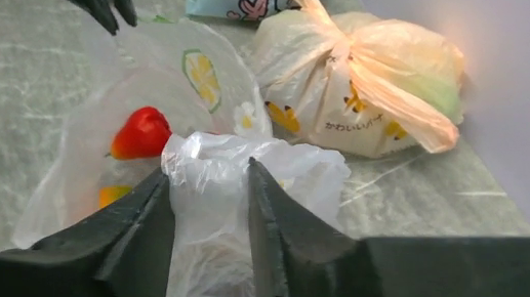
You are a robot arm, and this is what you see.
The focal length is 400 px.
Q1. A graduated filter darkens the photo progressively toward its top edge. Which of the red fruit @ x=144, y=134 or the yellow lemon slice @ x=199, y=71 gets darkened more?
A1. The yellow lemon slice

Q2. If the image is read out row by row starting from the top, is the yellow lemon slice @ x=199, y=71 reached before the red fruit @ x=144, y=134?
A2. Yes

